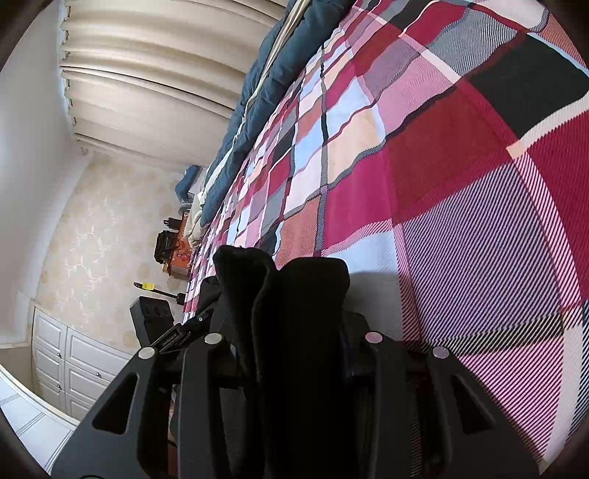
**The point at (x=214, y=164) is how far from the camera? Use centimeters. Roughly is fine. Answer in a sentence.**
The distance from the camera to the point at (x=214, y=164) comes out to 93cm.

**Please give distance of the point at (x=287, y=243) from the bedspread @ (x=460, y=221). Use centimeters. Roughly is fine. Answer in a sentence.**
A string stretched from the point at (x=287, y=243) to the bedspread @ (x=460, y=221) would measure 15cm.

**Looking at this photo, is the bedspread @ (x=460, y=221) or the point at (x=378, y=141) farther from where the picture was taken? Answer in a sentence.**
Comparing the point at (x=378, y=141) and the bedspread @ (x=460, y=221), the more distant object is the point at (x=378, y=141).

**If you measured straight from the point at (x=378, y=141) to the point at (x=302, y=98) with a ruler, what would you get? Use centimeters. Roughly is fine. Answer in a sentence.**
Taking depth into account, the point at (x=378, y=141) and the point at (x=302, y=98) are 28cm apart.

